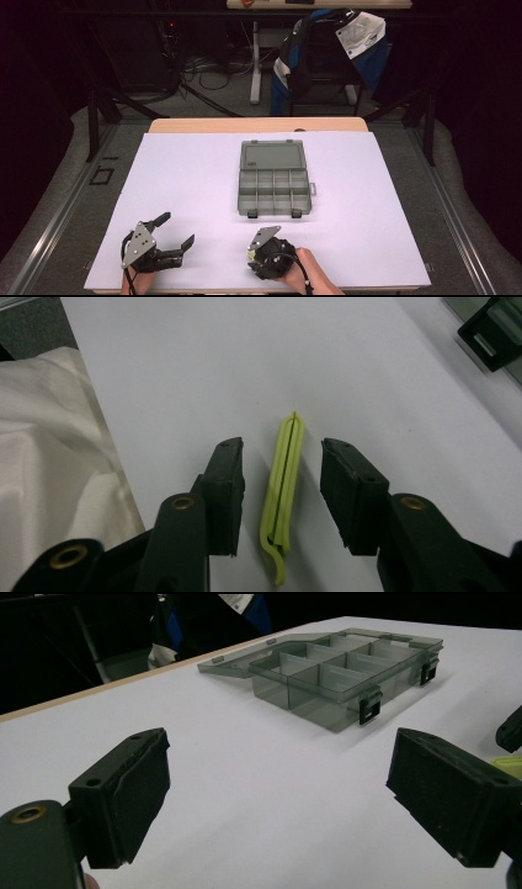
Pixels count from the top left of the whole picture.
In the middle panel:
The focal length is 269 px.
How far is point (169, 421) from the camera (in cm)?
12.6
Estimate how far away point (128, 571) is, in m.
0.059
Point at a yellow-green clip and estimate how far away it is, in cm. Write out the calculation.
Position in the image: (281, 486)
Endpoints: (265, 495), (293, 499)
Size in pixels = sqrt((293 - 265)^2 + (499 - 495)^2) = 28 px
Physical size ≈ 1.0 cm
Depth = focal length * physical size / size in pixels = 269 * 1.0 / 28 = 9.6 cm
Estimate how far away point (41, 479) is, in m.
0.131
